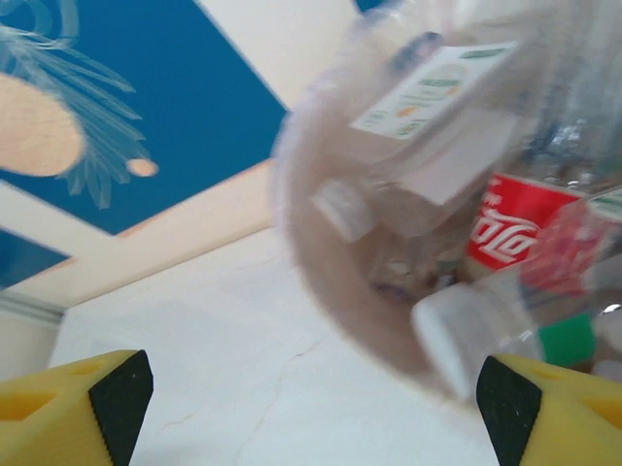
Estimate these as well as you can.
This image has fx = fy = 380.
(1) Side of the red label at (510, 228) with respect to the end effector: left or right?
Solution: right
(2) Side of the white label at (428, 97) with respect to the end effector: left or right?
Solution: right
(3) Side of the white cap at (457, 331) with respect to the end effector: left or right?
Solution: right
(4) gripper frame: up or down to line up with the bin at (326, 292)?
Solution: down
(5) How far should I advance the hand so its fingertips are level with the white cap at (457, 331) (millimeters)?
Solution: 34 millimeters
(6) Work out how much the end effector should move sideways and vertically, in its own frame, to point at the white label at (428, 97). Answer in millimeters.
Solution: 69 millimeters to the right, then 42 millimeters up
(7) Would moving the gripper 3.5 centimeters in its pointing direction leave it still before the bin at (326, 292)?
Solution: yes
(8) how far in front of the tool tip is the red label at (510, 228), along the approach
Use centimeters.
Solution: 9.5 centimeters
